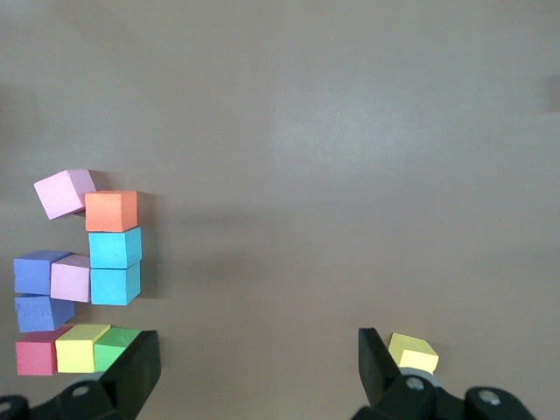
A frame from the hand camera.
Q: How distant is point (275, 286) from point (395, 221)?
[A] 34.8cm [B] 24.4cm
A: B
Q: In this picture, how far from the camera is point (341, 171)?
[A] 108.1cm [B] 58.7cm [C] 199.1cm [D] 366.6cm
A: B
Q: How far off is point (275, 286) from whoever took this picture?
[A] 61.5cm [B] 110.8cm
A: A
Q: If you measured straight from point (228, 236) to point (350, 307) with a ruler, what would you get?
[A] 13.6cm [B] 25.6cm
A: B
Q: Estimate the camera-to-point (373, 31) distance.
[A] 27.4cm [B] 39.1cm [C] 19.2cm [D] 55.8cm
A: D
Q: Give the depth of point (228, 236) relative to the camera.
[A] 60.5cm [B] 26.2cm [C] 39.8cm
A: A
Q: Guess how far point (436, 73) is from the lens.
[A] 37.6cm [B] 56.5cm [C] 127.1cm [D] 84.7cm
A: B
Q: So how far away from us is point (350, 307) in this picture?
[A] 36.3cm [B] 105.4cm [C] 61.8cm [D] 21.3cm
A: C
